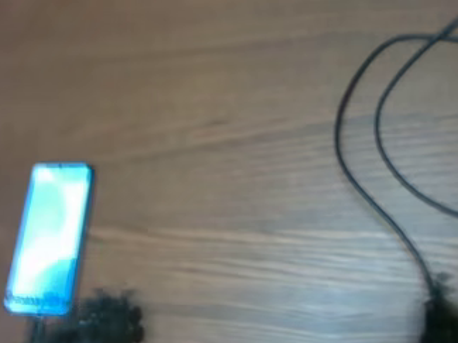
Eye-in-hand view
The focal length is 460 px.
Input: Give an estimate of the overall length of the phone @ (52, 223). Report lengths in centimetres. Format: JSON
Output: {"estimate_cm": 16.2}
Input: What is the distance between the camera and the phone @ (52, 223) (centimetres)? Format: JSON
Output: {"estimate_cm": 49.1}
